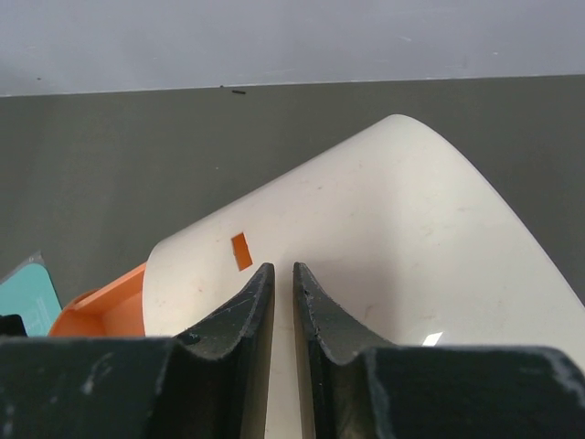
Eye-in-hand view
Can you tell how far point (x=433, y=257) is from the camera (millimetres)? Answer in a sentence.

I'd say 141 mm.

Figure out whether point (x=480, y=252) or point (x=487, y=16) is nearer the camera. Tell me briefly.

Closer: point (x=480, y=252)

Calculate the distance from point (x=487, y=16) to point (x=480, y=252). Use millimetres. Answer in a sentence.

I get 316 mm.

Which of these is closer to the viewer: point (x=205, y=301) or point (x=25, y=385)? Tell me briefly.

Point (x=25, y=385).

